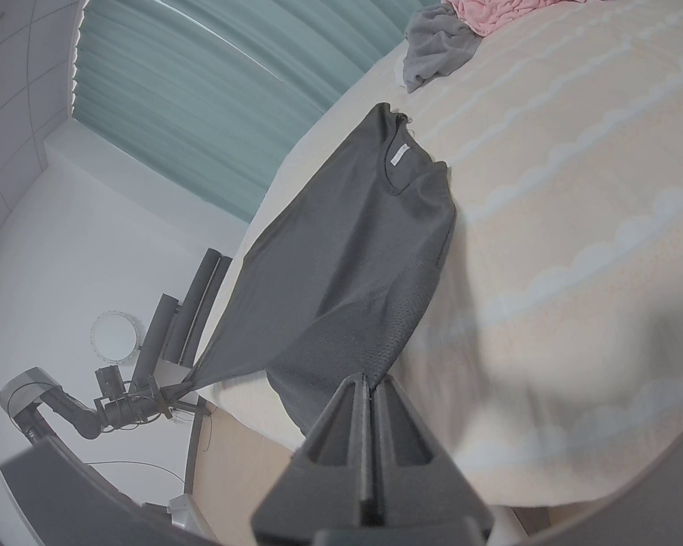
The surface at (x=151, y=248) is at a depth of 193.9 centimetres.
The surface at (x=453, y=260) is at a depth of 15.3 centimetres.
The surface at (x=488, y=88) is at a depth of 18.7 centimetres.
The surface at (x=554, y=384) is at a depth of 7.7 centimetres.
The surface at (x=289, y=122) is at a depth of 159.2 centimetres.
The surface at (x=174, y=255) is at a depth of 208.7 centimetres.
